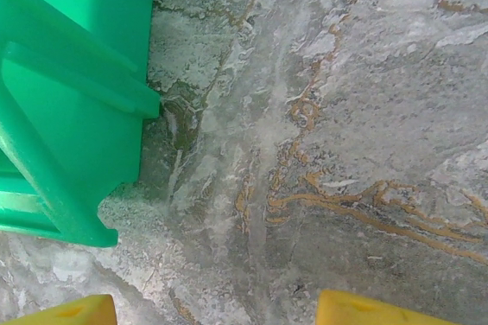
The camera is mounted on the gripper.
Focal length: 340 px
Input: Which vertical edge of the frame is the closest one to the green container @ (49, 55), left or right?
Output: Left
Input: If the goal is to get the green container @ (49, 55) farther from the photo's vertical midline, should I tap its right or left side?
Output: Right
